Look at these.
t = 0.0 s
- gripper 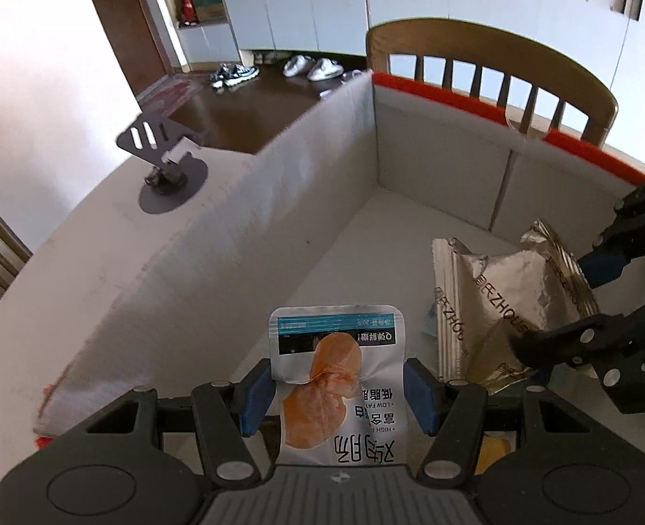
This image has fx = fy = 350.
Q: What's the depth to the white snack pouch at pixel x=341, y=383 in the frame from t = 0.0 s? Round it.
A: That's 0.14 metres.
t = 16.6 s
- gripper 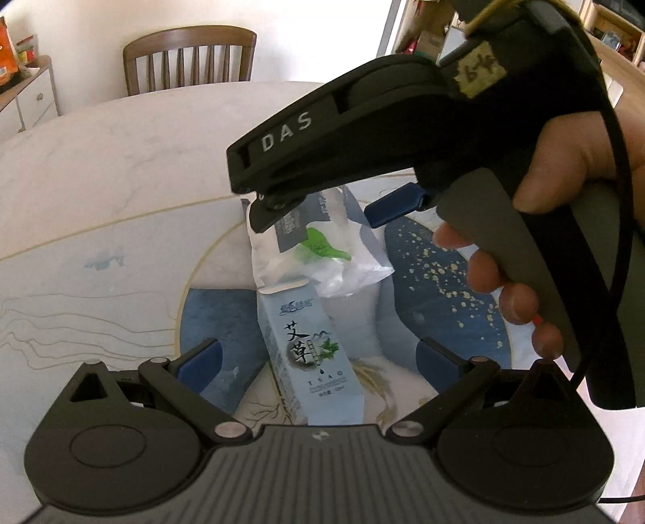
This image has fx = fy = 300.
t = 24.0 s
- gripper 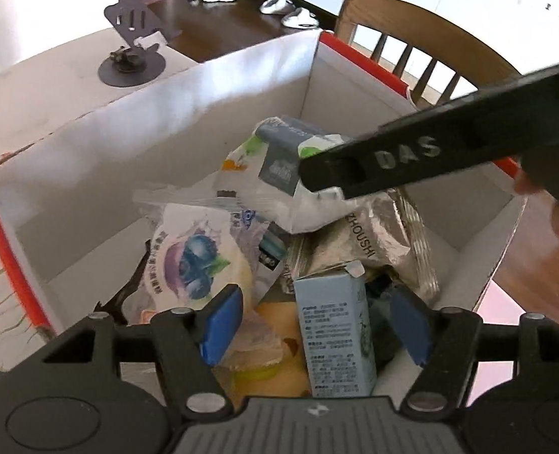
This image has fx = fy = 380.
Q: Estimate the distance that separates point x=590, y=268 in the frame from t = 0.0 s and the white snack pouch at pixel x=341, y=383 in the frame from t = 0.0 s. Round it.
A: That's roughly 0.13 metres.
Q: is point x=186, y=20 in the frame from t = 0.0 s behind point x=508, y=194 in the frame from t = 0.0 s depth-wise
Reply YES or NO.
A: YES
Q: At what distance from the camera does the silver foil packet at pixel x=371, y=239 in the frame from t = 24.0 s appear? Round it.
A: It's 0.24 metres away.
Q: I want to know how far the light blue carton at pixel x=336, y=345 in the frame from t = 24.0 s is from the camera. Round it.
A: The light blue carton at pixel x=336, y=345 in the frame from t = 24.0 s sits about 0.19 metres away.
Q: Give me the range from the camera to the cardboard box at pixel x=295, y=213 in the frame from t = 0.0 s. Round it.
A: The depth is 0.21 metres.
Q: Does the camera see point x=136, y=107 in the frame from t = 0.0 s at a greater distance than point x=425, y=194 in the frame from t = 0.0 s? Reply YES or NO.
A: YES
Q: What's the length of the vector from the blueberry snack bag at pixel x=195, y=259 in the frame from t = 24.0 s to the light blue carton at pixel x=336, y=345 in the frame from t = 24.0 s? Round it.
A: It's about 0.08 metres.
